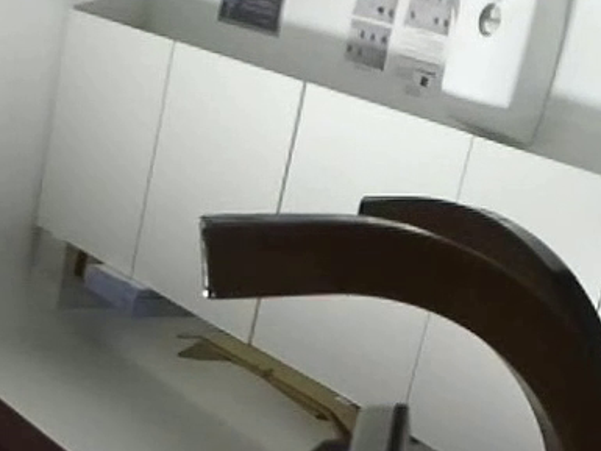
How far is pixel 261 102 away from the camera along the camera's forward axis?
298.8 centimetres

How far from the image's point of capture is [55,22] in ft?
12.02

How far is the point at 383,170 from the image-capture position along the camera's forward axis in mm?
2646

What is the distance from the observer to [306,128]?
112.21 inches

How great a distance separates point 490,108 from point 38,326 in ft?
6.20

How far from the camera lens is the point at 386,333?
261.1cm

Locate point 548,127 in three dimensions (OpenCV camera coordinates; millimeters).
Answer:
(619, -246, 2615)

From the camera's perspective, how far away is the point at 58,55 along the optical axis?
12.095 feet

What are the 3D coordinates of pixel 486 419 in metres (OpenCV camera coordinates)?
(0.423, 0.439, 2.370)

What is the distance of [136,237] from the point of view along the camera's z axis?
3361 millimetres

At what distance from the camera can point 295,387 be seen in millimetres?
2847

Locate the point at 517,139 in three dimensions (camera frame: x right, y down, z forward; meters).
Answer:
(0.545, -0.216, 2.641)

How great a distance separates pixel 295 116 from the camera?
9.450 feet
